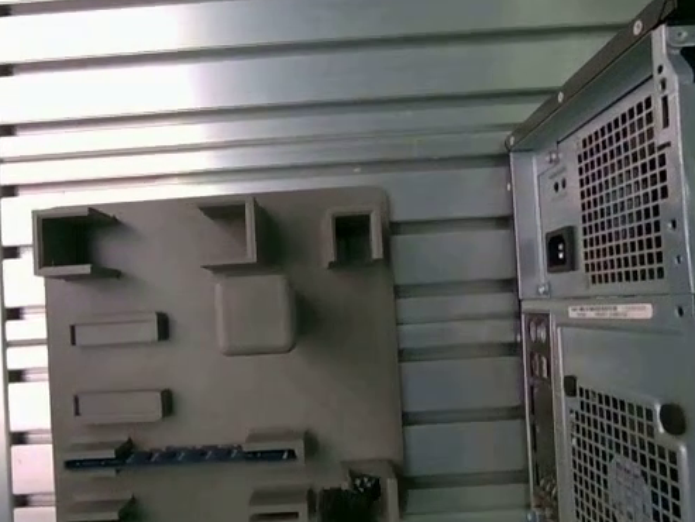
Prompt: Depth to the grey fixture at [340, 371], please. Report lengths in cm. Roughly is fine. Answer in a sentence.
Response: From the lens, the grey fixture at [340, 371] is about 34 centimetres away.

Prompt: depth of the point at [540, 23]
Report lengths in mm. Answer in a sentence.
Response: The estimated depth of the point at [540, 23] from the camera is 372 millimetres.

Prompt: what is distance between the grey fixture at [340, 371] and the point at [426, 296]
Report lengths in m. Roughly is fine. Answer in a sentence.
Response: The grey fixture at [340, 371] and the point at [426, 296] sit about 0.07 metres from each other.

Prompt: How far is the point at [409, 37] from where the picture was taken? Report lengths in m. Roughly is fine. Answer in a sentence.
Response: The distance between the lens and the point at [409, 37] is 0.37 metres.

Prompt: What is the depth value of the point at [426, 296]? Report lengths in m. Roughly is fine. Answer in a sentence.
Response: The distance from the camera to the point at [426, 296] is 0.36 metres.

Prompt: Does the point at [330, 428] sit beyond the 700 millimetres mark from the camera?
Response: no

